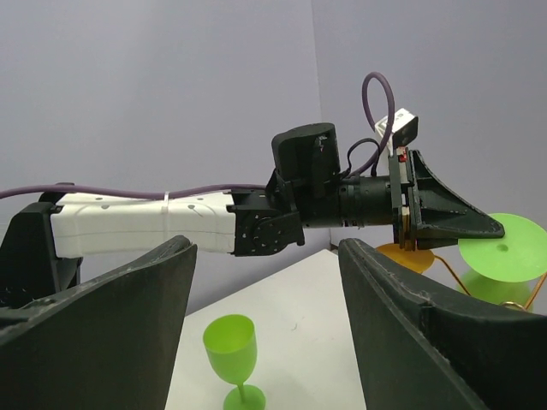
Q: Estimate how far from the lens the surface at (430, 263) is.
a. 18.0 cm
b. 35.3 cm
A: b
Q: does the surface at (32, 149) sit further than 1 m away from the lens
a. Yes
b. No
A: b
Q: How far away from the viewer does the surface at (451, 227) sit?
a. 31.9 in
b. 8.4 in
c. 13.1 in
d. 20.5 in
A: c
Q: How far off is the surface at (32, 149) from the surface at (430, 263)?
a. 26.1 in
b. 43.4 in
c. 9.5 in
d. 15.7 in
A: a
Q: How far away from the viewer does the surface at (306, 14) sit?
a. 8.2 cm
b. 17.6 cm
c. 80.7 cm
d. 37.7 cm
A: c
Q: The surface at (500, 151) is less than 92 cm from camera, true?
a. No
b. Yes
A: b
